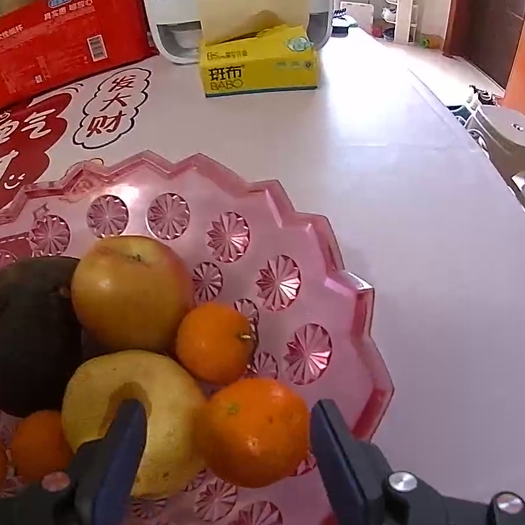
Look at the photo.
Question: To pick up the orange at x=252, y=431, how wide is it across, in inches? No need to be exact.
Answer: About 2 in.

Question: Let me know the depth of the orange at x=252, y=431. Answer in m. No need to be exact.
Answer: About 0.13 m.

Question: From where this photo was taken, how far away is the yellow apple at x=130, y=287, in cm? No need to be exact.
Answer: About 18 cm.

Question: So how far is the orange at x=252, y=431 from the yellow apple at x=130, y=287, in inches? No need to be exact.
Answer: About 3 in.

